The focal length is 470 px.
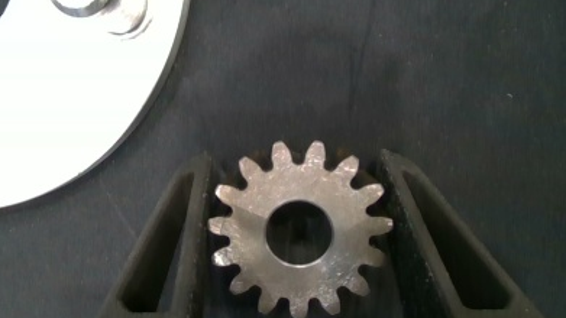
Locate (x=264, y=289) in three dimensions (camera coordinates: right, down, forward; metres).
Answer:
(-0.005, 0.032, 0.113)

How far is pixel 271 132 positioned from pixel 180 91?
0.027 metres

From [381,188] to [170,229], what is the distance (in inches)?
1.98

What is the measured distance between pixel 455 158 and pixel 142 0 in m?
0.091

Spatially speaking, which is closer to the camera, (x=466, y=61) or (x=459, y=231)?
(x=459, y=231)

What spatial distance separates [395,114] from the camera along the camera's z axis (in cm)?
12.8

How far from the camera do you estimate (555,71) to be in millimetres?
126

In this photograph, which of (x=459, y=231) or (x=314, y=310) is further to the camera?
(x=314, y=310)

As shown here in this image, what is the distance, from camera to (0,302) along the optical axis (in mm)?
138

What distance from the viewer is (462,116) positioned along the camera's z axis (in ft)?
0.418

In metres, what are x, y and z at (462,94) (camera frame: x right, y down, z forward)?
(0.046, -0.016, 0.127)

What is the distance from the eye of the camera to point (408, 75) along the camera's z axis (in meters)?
0.127

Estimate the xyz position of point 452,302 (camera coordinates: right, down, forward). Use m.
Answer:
(0.028, 0.024, 0.078)

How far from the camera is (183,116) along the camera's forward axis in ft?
0.425

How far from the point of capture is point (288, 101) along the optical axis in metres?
0.128

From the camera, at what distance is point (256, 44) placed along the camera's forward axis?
0.127m

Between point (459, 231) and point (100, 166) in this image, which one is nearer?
point (459, 231)

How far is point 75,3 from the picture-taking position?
0.310 feet

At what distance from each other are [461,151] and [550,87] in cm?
2.7

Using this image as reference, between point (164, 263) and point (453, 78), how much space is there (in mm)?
87
